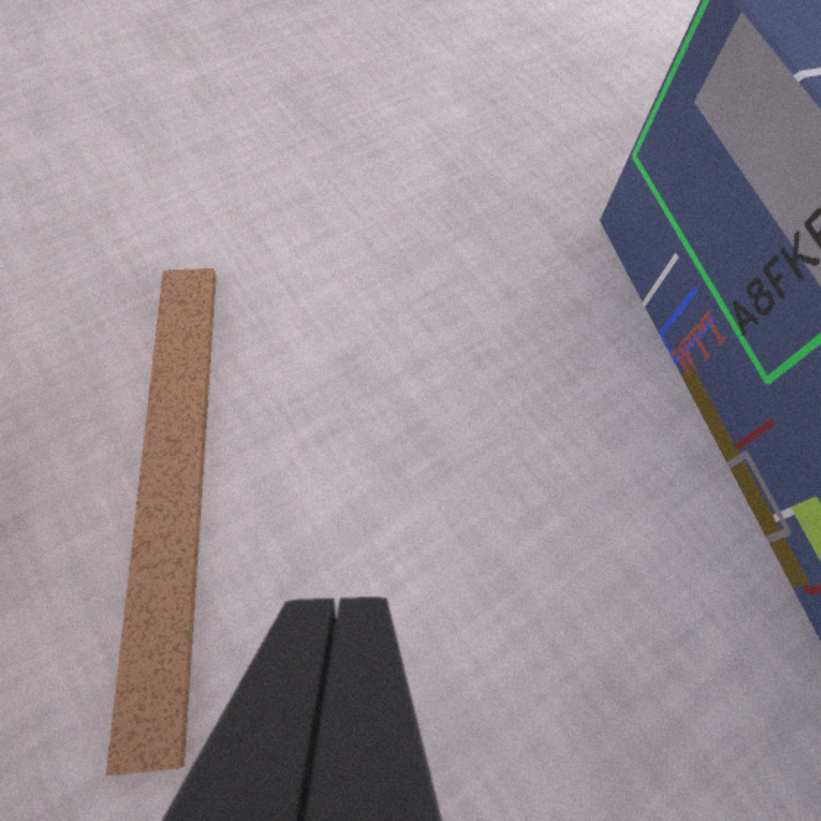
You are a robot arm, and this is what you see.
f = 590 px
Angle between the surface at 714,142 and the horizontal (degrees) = 90
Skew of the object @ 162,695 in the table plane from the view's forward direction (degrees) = 9
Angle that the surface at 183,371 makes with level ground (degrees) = 0
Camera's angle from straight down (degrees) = 25
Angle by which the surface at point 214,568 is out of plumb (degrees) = 90
